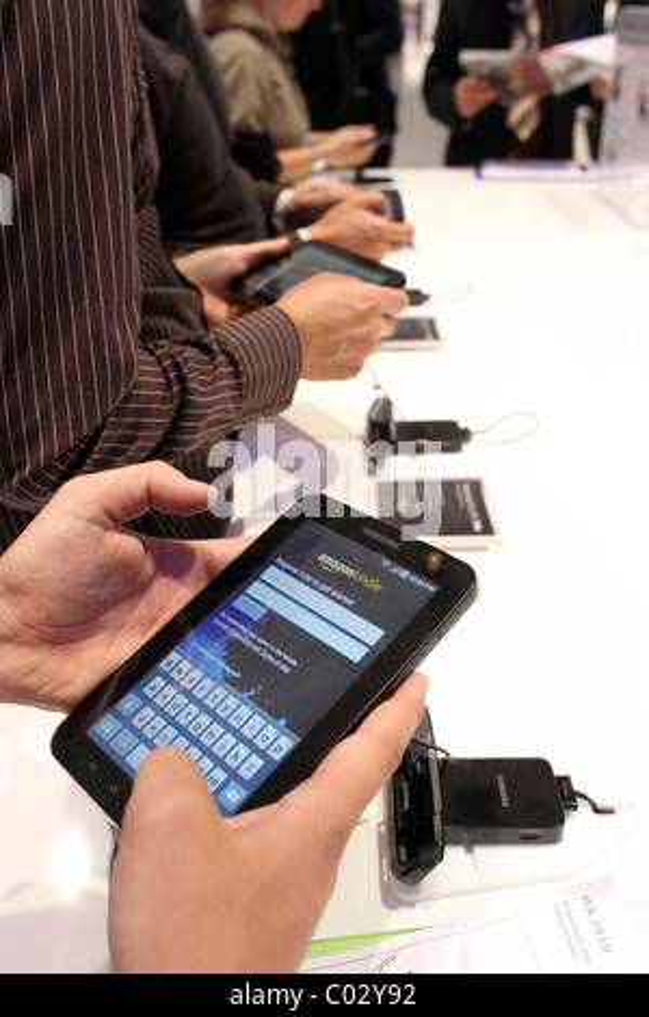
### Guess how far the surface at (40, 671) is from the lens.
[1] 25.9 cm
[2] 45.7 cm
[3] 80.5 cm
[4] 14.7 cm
[2]

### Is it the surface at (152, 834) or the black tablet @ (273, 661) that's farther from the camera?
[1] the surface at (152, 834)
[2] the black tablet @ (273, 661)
[2]

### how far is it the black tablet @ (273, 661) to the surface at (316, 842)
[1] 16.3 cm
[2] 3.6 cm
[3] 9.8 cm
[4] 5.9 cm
[3]

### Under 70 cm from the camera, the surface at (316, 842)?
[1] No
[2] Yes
[2]

